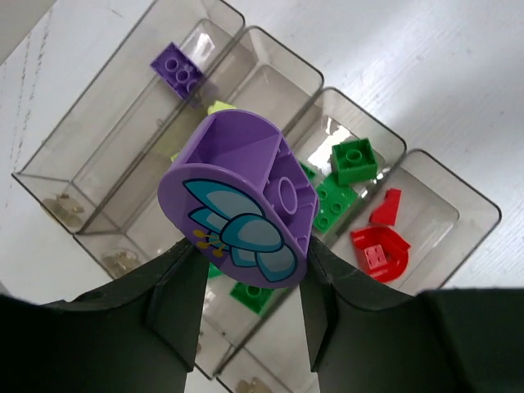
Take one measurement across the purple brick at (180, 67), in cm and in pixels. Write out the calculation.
Physical span ≈ 3.0 cm
Edges: (166, 82), (189, 59)
Apparent span = sqrt((189 - 166)^2 + (82 - 59)^2) = 33 px
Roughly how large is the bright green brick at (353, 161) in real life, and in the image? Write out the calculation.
Physical span ≈ 3.4 cm
Edges: (332, 167), (373, 156)
Apparent span = sqrt((373 - 332)^2 + (167 - 156)^2) = 42 px
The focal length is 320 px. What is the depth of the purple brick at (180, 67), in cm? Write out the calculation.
Distance from the camera = focal length * physical span / apparent span = 320 * 3.0 / 33 = 29.1 cm
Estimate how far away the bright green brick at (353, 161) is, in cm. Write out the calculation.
Distance from the camera = focal length * physical span / apparent span = 320 * 3.4 / 42 = 25.9 cm
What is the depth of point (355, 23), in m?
0.29
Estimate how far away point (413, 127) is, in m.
0.28
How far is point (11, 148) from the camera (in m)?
0.34
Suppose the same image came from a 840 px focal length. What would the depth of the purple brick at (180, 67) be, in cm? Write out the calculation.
Distance from the camera = focal length * physical span / apparent span = 840 * 3.0 / 33 = 76.4 cm
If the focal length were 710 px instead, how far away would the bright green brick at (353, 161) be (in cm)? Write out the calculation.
Distance from the camera = focal length * physical span / apparent span = 710 * 3.4 / 42 = 57.5 cm
